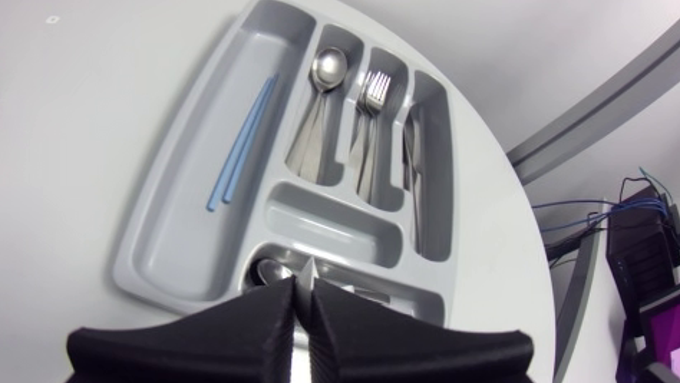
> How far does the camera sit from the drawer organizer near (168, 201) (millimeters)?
243 millimeters
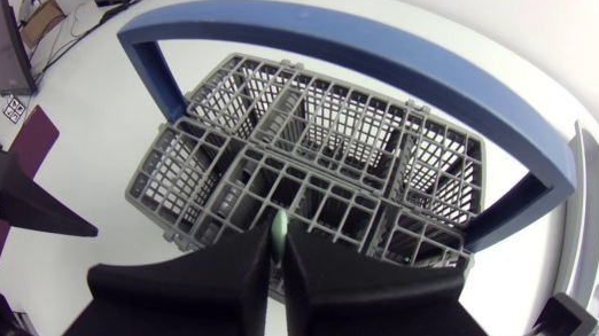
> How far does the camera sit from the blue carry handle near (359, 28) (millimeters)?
60 millimeters
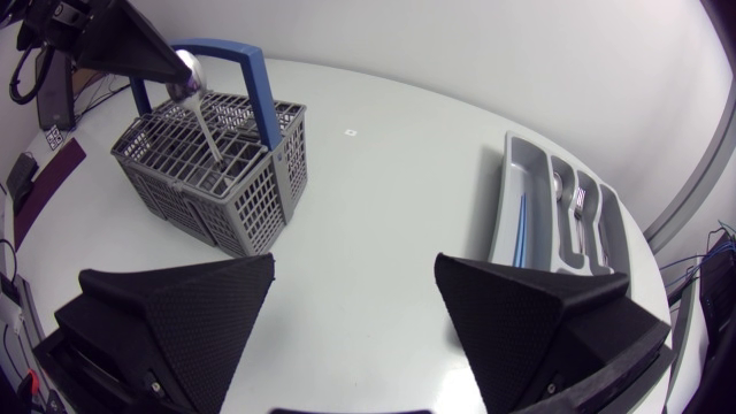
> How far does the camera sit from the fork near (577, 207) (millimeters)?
349 millimeters
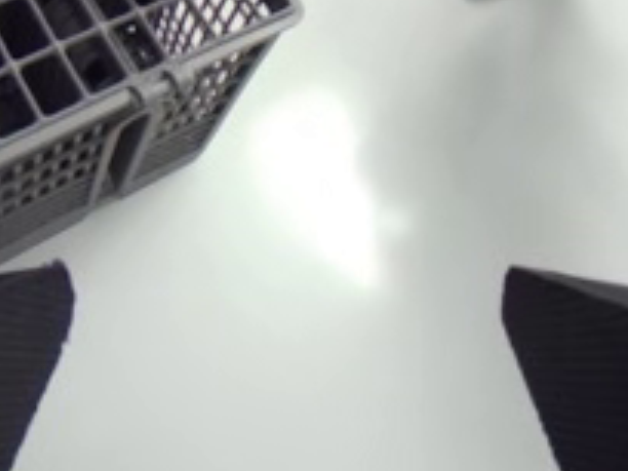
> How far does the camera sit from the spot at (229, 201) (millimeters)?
320 millimeters
